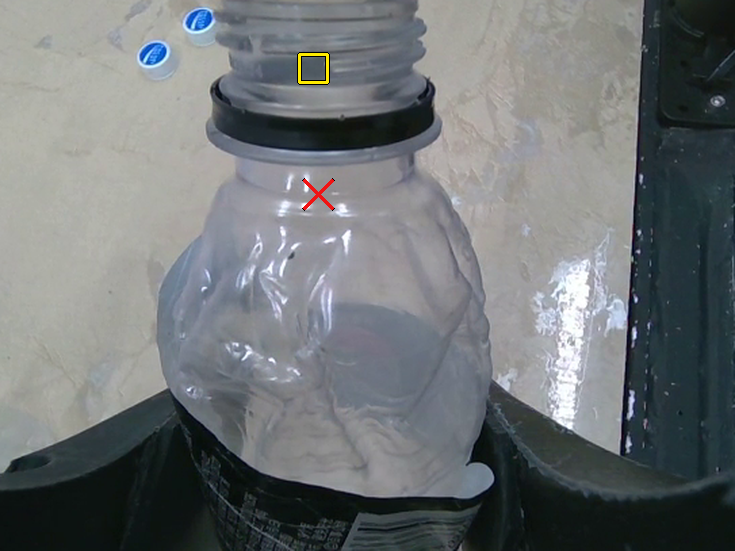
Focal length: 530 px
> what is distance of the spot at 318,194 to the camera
~0.07 m
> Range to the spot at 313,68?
~0.06 m
